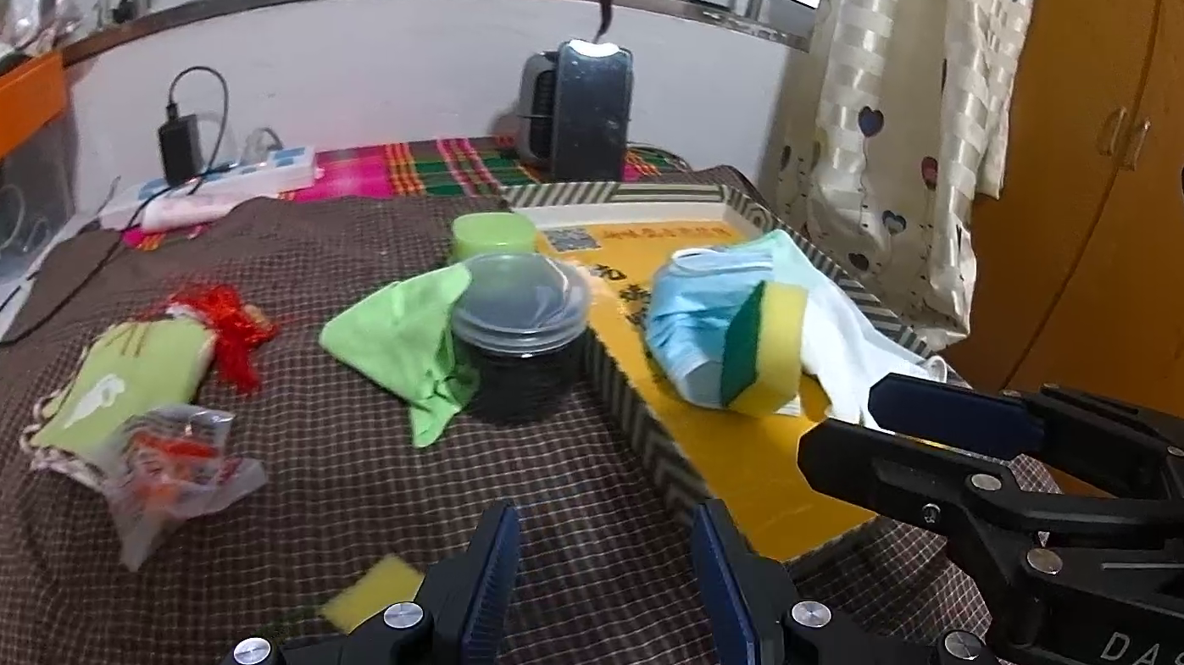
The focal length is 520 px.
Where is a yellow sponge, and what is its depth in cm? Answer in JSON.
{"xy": [761, 360], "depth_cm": 23.3}
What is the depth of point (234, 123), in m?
0.452
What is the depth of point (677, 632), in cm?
18.2
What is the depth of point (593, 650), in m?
0.173
